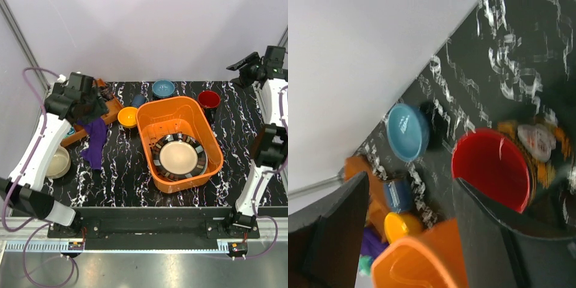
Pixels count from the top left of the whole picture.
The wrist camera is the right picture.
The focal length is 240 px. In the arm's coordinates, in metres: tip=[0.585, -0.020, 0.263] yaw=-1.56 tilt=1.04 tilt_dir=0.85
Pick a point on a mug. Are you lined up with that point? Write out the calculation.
Mug: at (492, 166)
Going straight down, the gripper lands at: (543, 140)
Offset right in the image ≈ -0.078 m
Offset up in the image ≈ -0.056 m
Image right, in the arm's axes = (cos(yaw), sin(yaw)) = (cos(-1.56), sin(-1.56)) = (0.011, -1.000)
Image up, in the arm's axes = (-sin(yaw), cos(yaw)) = (1.000, 0.011)
Move = offset right × image right + offset up × image up = -0.078 × (0.011, -1.000) + (-0.056) × (1.000, 0.011) = (-0.057, 0.077) m
Target = tip + move = (0.585, -0.020) + (-0.057, 0.077) = (0.528, 0.057) m
Distance to move = √((-0.057)² + 0.077²) = 0.096 m
Lined up (within 0.02 m)? 0.096 ≥ 0.02, so no
